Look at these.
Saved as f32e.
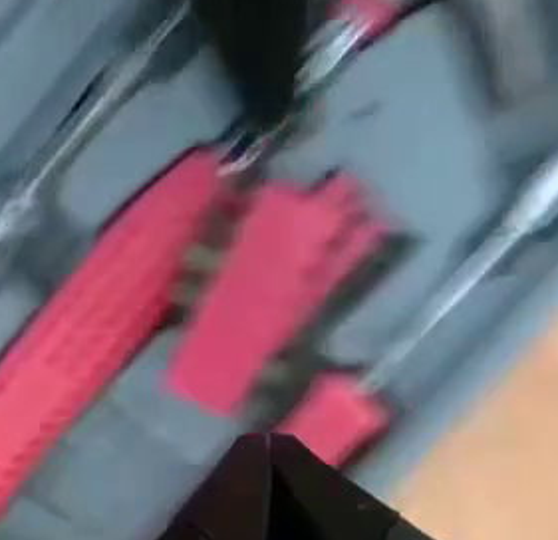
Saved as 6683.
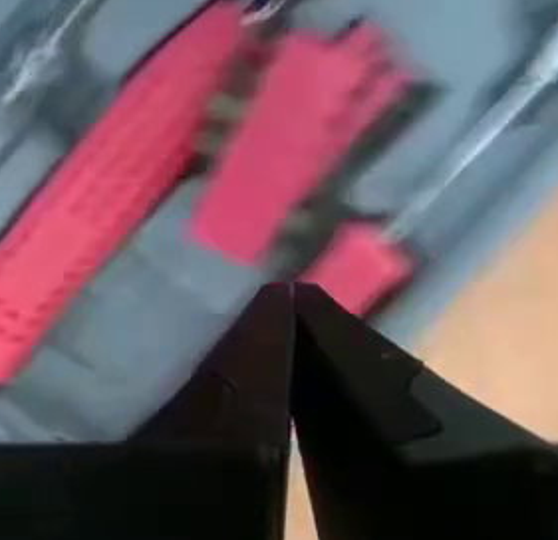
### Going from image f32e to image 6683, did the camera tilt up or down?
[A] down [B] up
A

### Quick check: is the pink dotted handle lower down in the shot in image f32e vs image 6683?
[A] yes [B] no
A

